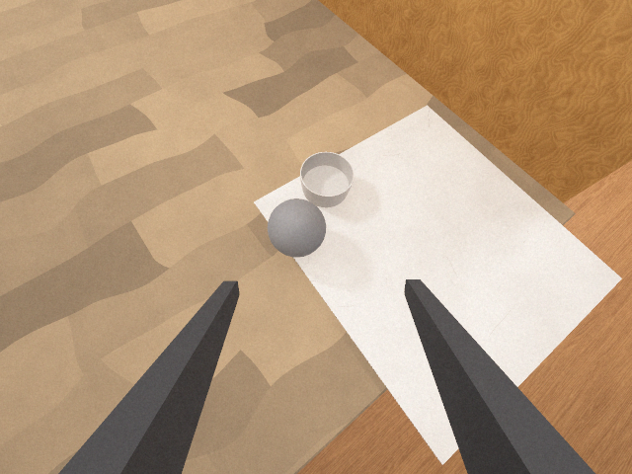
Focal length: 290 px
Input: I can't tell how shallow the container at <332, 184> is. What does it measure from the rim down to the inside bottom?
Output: 0.8 inches
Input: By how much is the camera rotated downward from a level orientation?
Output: 66°
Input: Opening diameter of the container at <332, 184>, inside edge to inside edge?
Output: 2.2 inches
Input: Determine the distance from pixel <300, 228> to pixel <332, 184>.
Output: 3.8 inches
